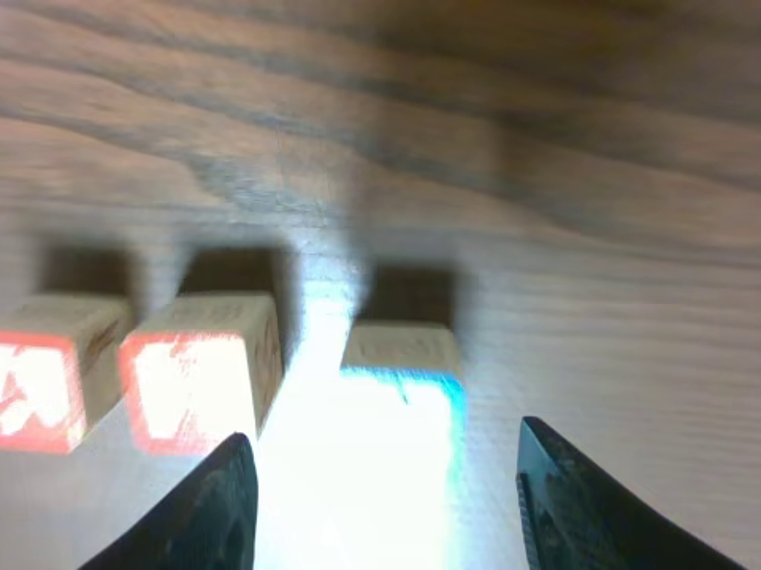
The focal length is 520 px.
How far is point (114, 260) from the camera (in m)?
0.14
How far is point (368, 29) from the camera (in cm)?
12.4
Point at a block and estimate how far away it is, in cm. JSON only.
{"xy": [198, 355], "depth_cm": 11.9}
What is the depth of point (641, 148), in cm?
12.8
